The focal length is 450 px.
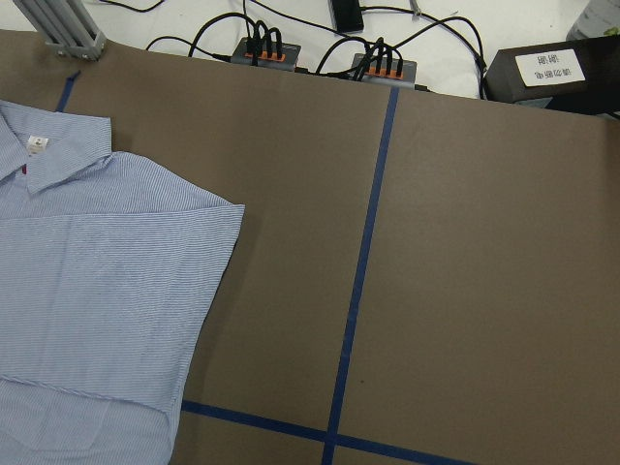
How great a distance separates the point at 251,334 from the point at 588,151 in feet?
1.406

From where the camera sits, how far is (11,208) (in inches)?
20.25

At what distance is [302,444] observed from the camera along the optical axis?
427 mm

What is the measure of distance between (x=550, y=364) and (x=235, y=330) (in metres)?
0.316

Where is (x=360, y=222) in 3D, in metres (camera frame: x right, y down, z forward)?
(0.055, -0.010, 0.494)

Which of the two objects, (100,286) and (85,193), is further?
(85,193)

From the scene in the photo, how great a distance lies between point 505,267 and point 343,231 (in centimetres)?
17.5

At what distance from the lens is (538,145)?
514 mm

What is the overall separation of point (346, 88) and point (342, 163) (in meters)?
0.100

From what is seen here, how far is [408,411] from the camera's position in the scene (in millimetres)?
433

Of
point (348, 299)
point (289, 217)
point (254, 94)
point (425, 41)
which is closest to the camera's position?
point (348, 299)

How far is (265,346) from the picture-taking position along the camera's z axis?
1.499ft

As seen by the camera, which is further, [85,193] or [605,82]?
[605,82]

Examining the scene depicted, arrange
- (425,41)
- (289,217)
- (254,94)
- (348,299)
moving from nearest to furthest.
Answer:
(348,299), (289,217), (254,94), (425,41)

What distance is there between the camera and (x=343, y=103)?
541mm

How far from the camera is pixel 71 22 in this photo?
1.667 ft

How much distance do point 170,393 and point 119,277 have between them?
13.7 cm

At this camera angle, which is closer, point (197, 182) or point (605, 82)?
point (197, 182)

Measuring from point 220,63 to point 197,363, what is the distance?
1.191 feet

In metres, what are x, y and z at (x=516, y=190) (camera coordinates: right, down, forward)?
(0.229, -0.045, 0.499)

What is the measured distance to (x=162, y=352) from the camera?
17.97 inches

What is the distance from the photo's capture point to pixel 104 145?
52.0 centimetres

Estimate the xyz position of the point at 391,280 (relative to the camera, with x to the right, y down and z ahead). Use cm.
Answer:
(8.5, 5.2, 47.3)
